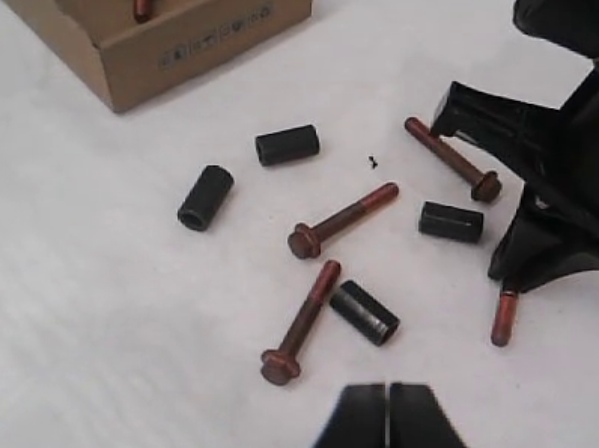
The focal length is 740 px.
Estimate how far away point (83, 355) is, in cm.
34.9
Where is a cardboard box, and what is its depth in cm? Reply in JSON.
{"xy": [232, 3], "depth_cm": 43.2}
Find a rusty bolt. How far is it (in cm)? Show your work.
Pixel: (503, 326)
Edge pixels: (499, 347), (510, 289)
Span in pixels = √((510 - 499)² + (347 - 289)²) = 59 px
Actual span ≈ 3.1 cm
Distance = focal length · actual span / span in pixels = 740 · 3.1 / 59 = 38.9 cm
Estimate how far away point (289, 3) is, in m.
0.467
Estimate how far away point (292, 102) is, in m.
0.451
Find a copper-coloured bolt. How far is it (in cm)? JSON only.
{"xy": [486, 187], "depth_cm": 41.6}
